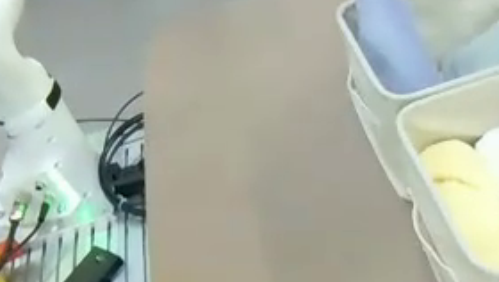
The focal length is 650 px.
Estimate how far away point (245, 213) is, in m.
0.738
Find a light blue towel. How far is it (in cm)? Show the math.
Pixel: (389, 36)
Edge pixels: (358, 38), (411, 12)
Size in pixels = sqrt((411 - 358)^2 + (38 - 12)^2) = 59 px
True size ≈ 6.7 cm
Distance from the camera = focal length * true size / size in pixels = 650 * 6.7 / 59 = 73.8 cm
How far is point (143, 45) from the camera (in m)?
2.865
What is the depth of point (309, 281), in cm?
65.0
